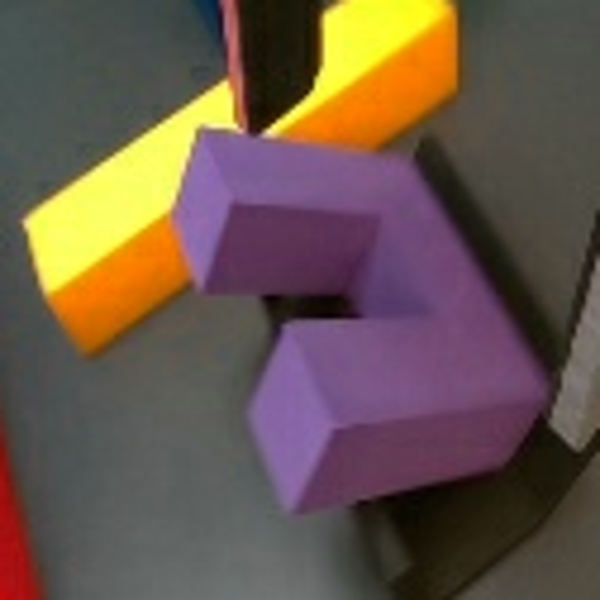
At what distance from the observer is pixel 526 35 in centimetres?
37.2

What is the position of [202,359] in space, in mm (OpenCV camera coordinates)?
(-42, 20, 329)

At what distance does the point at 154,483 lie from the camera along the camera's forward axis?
1.012 ft

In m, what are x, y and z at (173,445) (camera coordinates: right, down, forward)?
(-0.052, 0.046, 0.314)

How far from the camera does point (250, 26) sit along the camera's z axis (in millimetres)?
159

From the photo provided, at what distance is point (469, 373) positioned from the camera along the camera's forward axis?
9.43 inches

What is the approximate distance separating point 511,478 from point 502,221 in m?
0.096

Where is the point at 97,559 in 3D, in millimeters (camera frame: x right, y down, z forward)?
(-80, 78, 299)

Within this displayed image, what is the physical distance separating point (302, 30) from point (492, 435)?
0.131 meters

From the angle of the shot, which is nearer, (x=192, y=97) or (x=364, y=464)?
(x=364, y=464)

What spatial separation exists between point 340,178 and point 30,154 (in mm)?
202

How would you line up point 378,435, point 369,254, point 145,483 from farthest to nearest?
point 145,483
point 369,254
point 378,435

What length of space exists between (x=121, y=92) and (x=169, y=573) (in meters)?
0.207

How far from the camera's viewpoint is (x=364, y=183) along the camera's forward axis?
0.282 m

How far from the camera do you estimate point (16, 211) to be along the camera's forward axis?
0.390m

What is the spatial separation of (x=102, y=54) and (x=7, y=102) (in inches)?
2.16

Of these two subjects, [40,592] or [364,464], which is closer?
[364,464]

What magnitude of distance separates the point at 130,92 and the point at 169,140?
0.284ft

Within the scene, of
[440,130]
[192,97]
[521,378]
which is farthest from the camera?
[192,97]

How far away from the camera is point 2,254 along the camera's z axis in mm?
380

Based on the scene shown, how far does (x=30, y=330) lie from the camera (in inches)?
14.00

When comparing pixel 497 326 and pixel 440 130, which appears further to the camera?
pixel 440 130

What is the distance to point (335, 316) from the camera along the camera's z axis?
309mm
